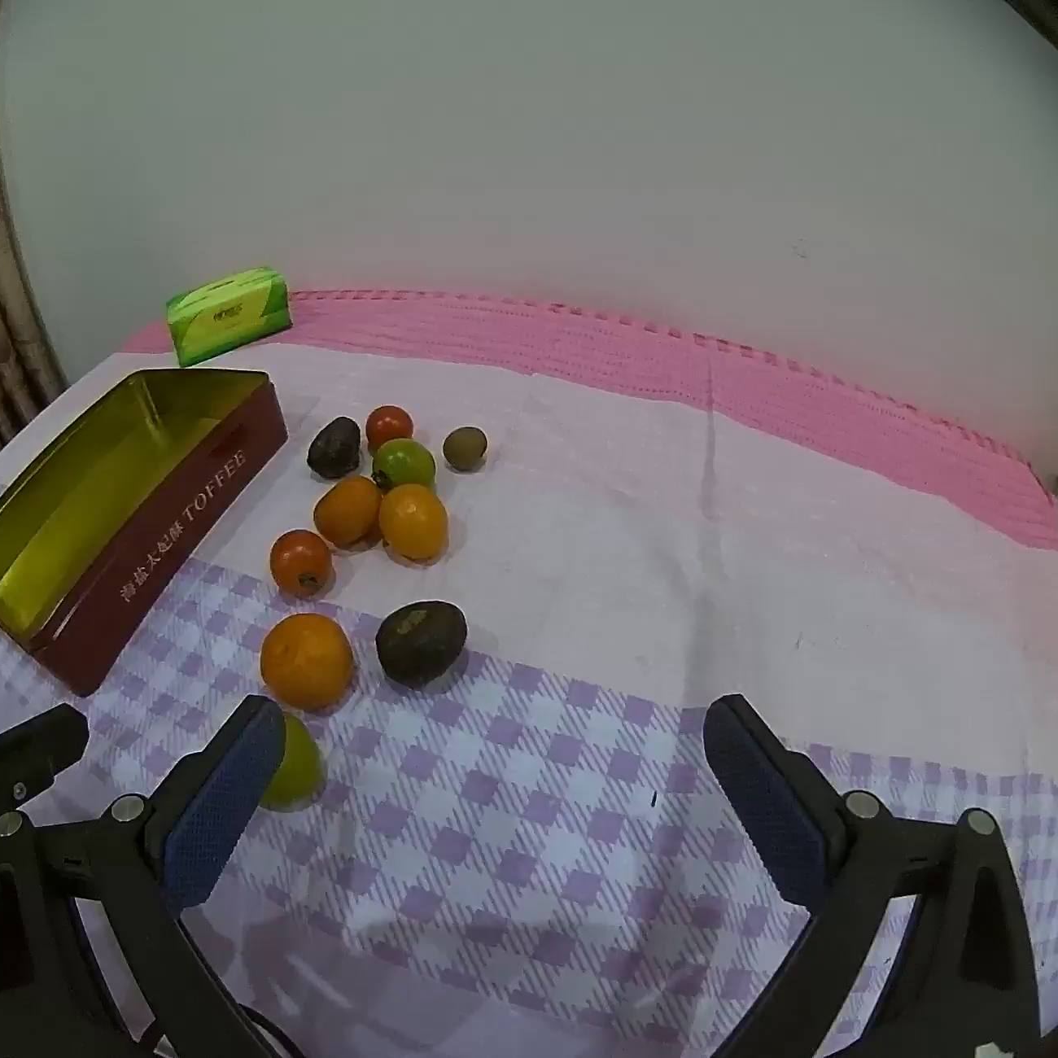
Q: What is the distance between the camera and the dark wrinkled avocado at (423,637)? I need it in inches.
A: Close to 8 in.
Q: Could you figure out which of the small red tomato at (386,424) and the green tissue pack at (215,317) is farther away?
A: The more distant is the green tissue pack.
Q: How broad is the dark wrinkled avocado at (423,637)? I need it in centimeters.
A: Looks like 4 cm.
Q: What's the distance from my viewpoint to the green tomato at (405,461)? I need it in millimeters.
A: Looks like 260 mm.
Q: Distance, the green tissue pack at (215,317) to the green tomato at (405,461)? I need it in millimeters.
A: My estimate is 334 mm.
